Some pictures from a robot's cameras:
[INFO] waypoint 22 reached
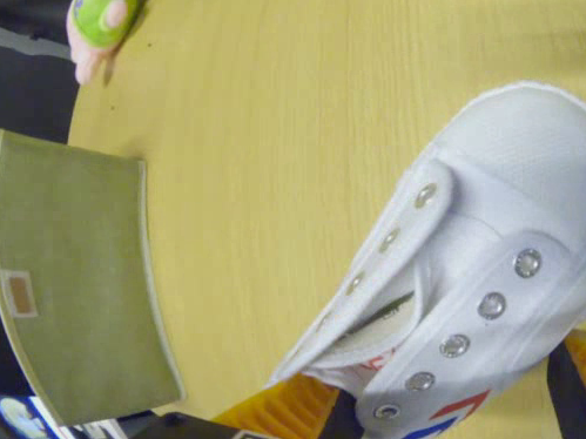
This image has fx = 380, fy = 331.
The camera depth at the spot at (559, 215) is 7.4cm.
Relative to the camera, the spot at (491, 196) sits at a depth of 8.2cm.
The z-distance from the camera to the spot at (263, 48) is 26.4cm.
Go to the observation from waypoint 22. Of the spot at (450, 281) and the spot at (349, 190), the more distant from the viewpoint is the spot at (349, 190).
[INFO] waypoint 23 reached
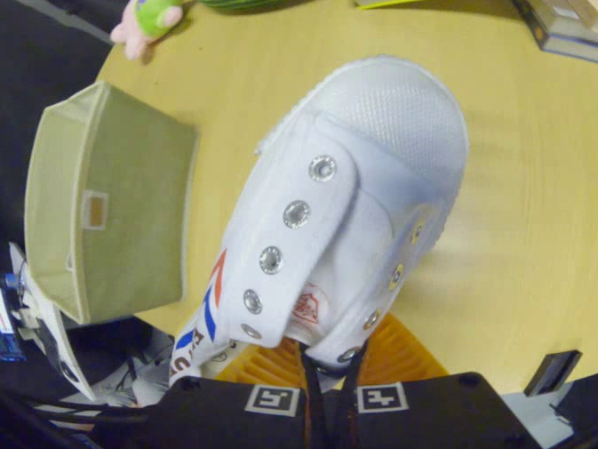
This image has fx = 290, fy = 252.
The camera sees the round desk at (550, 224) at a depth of 22.4cm.
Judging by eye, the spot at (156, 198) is 31.9cm from the camera.
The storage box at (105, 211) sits 24.8cm from the camera.
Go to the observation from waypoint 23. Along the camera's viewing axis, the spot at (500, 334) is 24.1cm out.
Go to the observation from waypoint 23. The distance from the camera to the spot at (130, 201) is 28.0cm.
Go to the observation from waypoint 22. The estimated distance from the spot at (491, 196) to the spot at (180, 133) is 30.4cm.
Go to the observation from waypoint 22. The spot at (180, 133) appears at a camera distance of 33.3cm.
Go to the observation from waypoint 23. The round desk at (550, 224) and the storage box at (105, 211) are 45.9cm apart.
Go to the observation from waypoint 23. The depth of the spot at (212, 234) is 36.5cm.
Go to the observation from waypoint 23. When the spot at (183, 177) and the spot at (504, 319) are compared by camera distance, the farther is the spot at (183, 177).
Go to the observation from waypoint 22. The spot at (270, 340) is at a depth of 25.0cm.
